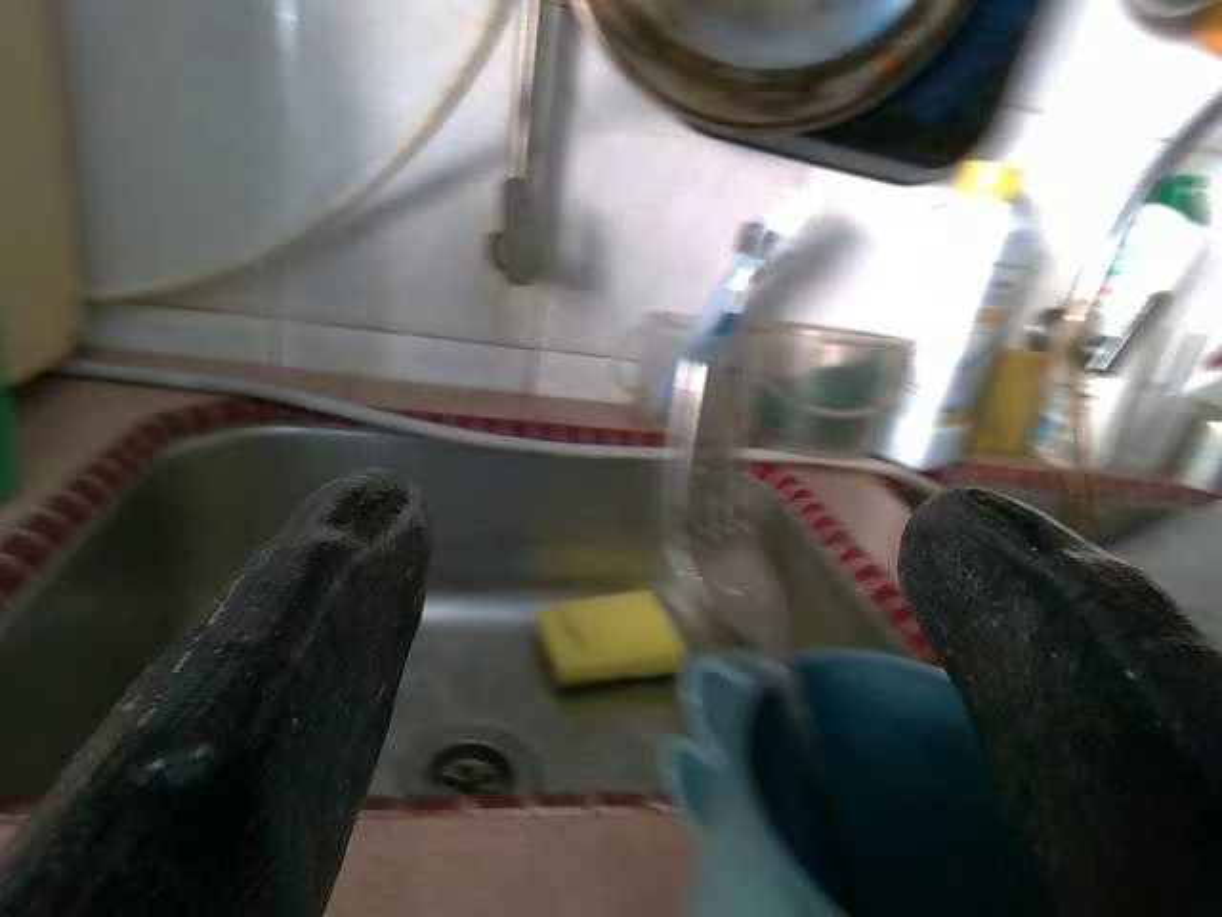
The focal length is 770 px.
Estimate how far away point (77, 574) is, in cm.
33.8
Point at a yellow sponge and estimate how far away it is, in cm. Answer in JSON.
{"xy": [608, 639], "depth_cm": 54.1}
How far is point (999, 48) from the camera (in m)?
0.52
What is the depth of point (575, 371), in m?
0.60
